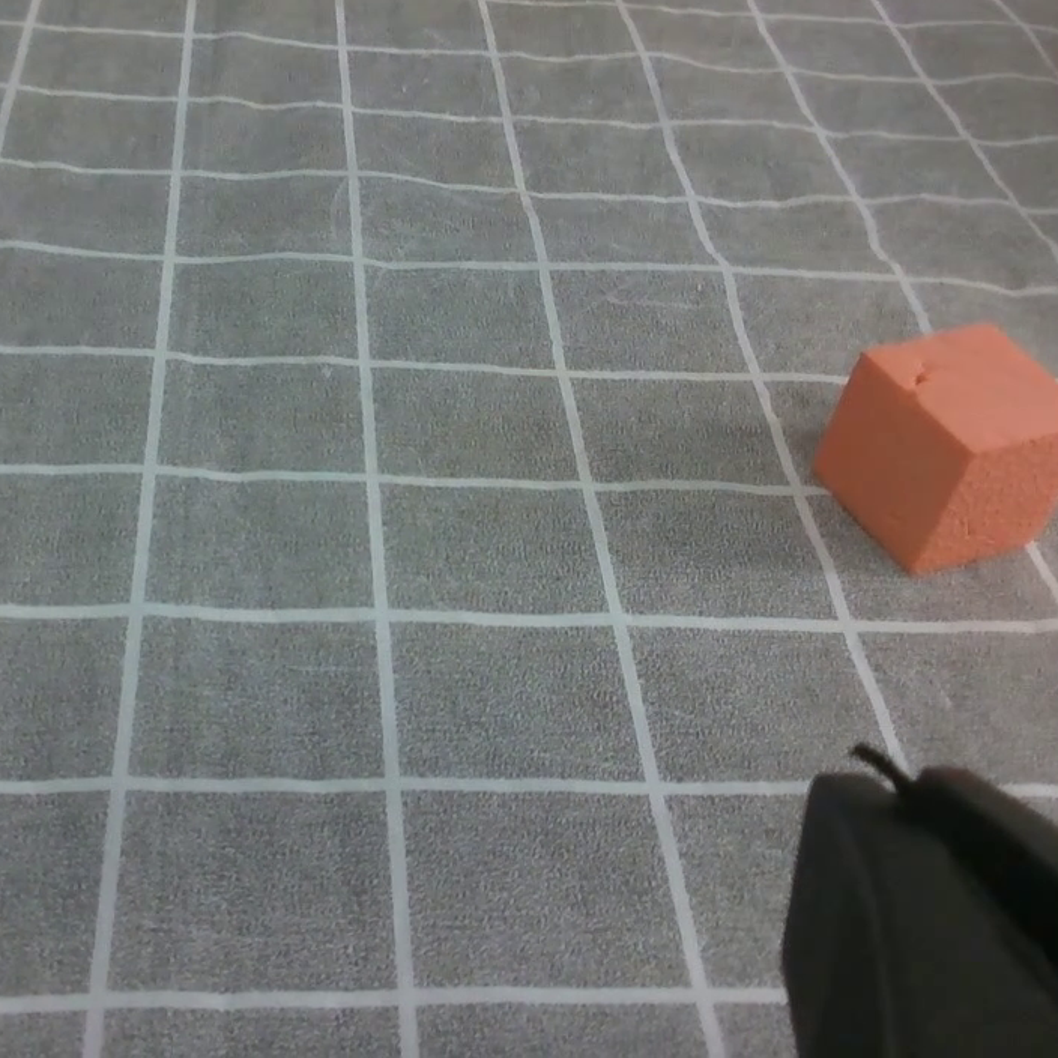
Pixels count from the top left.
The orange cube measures 0.054 m across.
